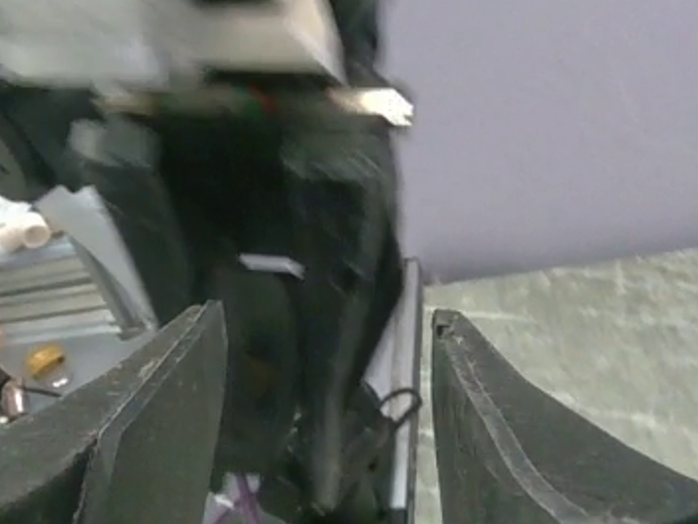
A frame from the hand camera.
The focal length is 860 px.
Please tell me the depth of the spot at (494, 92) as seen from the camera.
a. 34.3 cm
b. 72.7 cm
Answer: b
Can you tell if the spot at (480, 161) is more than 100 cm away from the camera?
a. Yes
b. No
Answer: b
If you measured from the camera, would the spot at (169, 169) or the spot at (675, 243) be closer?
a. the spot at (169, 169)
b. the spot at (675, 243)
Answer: a
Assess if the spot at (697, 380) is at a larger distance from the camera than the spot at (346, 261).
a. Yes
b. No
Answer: a
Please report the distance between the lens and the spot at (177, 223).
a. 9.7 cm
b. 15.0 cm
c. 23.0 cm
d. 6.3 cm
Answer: c
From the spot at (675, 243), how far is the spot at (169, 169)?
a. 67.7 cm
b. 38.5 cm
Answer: a
